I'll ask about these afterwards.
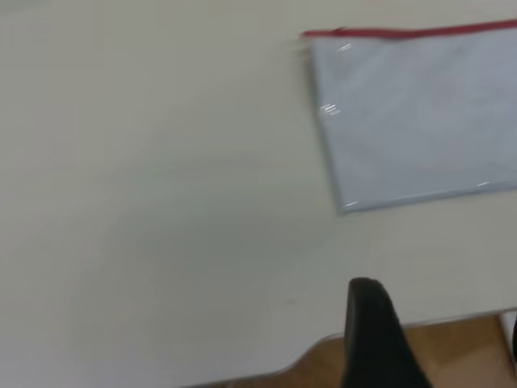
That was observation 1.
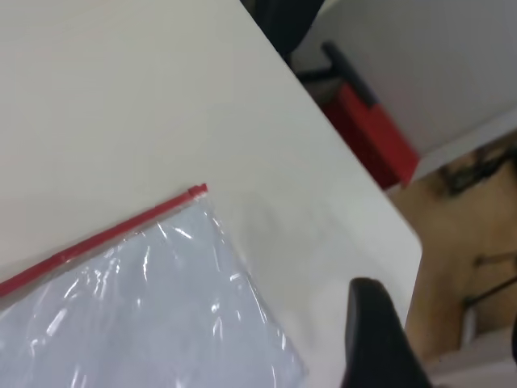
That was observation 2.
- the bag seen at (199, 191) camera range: 54.5 centimeters
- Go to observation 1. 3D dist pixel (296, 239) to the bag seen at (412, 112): 21.0 centimeters
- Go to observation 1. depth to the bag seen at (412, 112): 57.5 centimeters
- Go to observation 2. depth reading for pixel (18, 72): 46.1 centimeters
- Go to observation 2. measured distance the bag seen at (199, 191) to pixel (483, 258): 284.5 centimeters
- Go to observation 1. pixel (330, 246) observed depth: 50.4 centimeters
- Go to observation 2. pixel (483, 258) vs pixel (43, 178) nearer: pixel (43, 178)
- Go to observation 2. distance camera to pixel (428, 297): 232.4 centimeters
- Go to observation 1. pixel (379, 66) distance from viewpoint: 60.5 centimeters
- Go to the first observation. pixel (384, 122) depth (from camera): 56.7 centimeters
